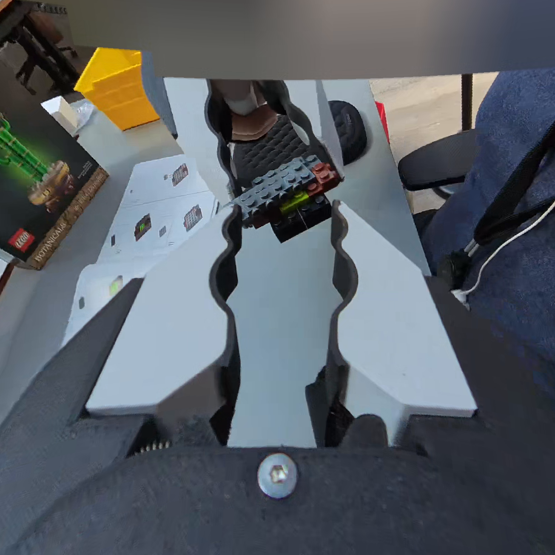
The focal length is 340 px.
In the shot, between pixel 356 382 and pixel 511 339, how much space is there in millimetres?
242

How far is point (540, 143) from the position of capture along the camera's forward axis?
201 mm

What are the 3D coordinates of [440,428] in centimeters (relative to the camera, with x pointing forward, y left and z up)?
(6.2, -2.8, -2.6)

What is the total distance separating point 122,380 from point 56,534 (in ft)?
0.083

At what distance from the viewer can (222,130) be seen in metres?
0.213

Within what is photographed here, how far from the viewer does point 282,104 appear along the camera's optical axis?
0.211 meters

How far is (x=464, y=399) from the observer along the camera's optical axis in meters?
0.066

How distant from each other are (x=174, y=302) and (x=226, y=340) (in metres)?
0.019

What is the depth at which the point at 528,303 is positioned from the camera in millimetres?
234

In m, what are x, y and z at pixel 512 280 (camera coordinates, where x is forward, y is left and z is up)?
(0.245, -0.171, -0.001)

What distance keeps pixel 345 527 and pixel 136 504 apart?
29mm

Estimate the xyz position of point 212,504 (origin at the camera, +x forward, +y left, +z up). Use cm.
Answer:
(5.2, 0.9, -3.1)

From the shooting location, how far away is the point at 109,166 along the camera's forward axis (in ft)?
1.969

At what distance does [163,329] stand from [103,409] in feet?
0.064

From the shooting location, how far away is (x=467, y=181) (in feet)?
1.052

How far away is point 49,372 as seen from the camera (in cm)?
7.4

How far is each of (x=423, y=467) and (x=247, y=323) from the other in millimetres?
313

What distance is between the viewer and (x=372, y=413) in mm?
71
